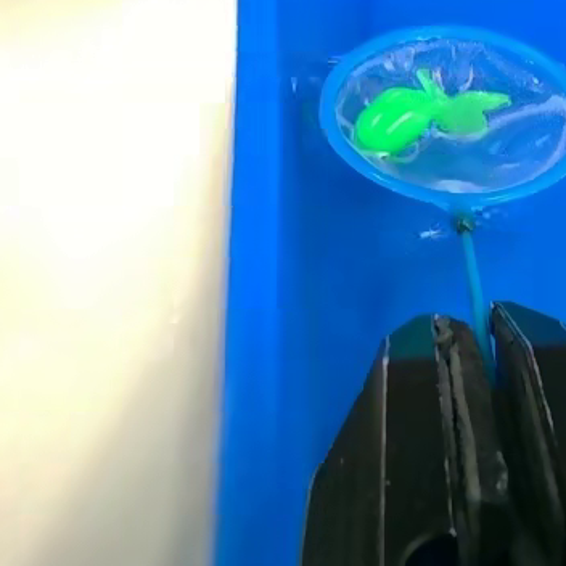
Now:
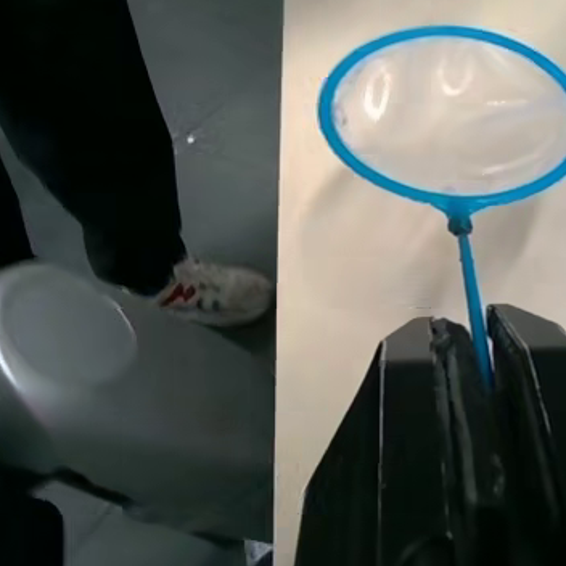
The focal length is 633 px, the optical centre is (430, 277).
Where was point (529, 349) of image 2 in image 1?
on the gripper
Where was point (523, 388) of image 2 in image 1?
on the gripper
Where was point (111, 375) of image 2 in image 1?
out of view
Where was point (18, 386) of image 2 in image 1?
out of view
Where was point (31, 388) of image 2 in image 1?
out of view
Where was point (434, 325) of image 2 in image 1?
on the gripper
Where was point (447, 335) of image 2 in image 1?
on the gripper
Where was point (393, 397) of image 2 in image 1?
on the gripper
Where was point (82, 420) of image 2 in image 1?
out of view
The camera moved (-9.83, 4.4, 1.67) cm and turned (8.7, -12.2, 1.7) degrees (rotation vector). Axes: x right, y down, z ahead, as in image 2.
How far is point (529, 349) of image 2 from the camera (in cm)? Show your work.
In image 1: it moves with the camera, so can't triangulate
Estimated depth ~ 7.4 cm
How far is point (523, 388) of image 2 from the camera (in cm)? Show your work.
In image 1: it moves with the camera, so can't triangulate
Estimated depth ~ 7.0 cm
